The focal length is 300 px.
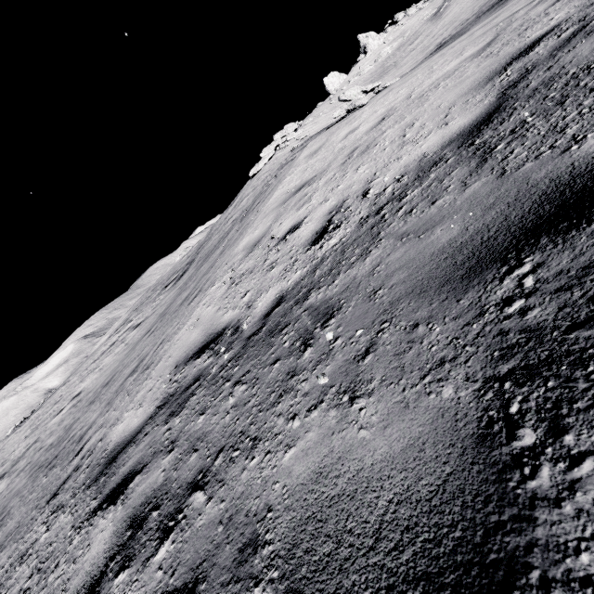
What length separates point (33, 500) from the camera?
5852 mm

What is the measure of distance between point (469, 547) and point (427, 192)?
2.73 meters

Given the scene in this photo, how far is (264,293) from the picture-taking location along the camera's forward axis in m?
4.14

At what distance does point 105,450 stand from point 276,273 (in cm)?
346

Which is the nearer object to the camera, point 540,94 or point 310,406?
point 310,406

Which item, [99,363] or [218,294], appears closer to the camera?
[218,294]

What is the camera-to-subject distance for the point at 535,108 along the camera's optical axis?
2441 millimetres

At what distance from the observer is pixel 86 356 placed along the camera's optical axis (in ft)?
128

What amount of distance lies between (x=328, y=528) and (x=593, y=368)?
0.93 meters

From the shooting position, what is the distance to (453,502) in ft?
2.61

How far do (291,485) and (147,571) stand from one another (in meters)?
1.00

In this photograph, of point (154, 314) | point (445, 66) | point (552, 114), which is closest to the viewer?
point (552, 114)

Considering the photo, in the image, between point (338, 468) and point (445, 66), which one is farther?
point (445, 66)

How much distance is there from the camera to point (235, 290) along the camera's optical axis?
5.00 m

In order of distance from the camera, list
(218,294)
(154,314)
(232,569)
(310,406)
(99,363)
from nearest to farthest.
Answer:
(232,569), (310,406), (218,294), (154,314), (99,363)

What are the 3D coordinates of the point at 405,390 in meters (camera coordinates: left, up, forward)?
(-0.44, -0.38, 1.20)

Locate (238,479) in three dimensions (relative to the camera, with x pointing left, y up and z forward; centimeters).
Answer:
(31, -95, 155)

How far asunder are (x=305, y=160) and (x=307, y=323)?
23.9ft

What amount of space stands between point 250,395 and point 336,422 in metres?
1.03

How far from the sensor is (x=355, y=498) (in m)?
1.00

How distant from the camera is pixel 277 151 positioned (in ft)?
79.3

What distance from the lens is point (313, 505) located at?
110cm

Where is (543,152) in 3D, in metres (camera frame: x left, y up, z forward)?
(-1.51, 0.89, 1.82)
